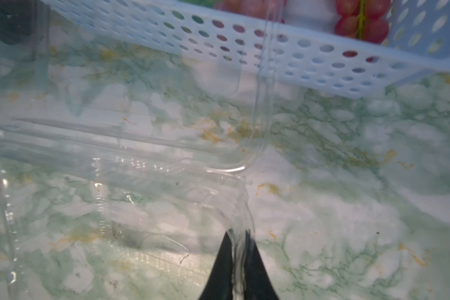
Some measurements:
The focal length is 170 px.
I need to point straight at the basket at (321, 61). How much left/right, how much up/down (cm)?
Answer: 6.3 cm to the right, 8.0 cm up
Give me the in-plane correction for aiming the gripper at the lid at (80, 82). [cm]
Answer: 17.7 cm to the left, 5.5 cm up
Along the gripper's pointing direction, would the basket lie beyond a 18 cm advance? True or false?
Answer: false
